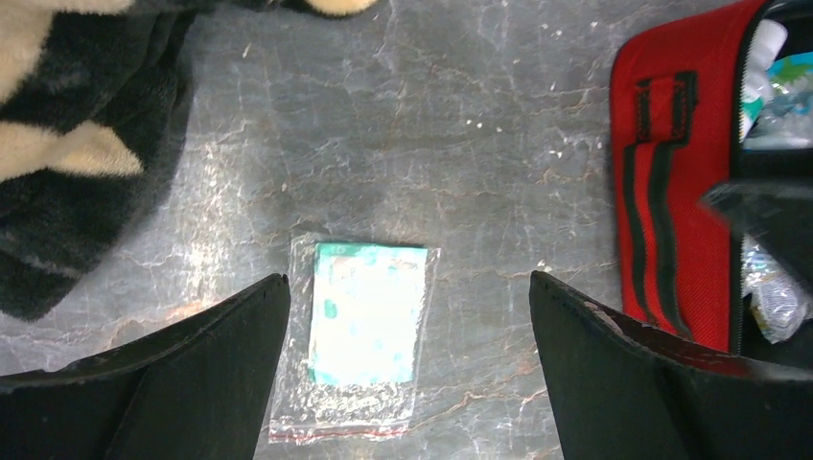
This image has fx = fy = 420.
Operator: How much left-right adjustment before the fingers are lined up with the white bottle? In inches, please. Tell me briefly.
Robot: Maybe 8.7 inches to the right.
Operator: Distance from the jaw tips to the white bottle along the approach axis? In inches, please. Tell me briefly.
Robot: Around 6.6 inches to go.
